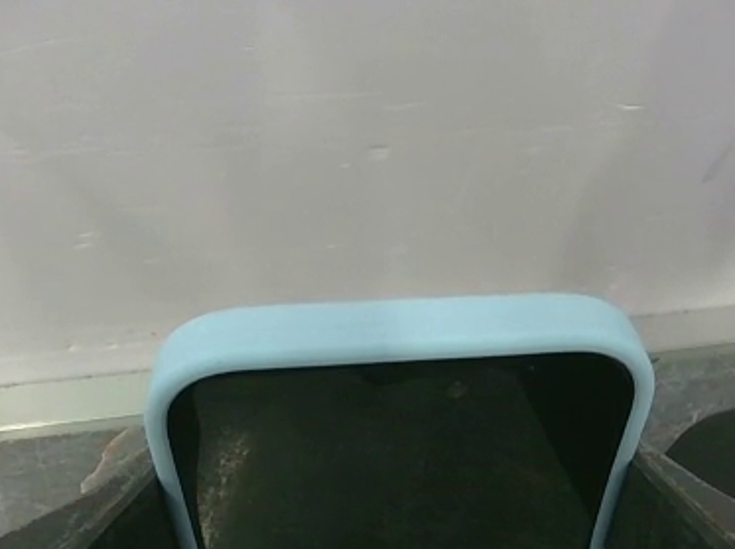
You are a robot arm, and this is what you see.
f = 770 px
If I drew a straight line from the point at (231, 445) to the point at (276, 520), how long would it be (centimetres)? 2
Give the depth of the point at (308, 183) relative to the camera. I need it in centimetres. 27
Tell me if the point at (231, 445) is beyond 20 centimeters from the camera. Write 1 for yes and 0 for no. 0
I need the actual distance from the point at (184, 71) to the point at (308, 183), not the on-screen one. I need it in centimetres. 6
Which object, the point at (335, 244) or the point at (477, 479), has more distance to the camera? point at (335, 244)
